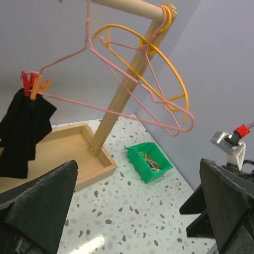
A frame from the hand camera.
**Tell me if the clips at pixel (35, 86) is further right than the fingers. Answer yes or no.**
No

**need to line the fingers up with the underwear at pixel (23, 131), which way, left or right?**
The underwear at pixel (23, 131)? left.

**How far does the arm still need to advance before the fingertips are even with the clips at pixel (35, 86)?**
Still 26.2 centimeters.

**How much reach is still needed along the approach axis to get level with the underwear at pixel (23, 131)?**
Roughly 21.7 centimeters.

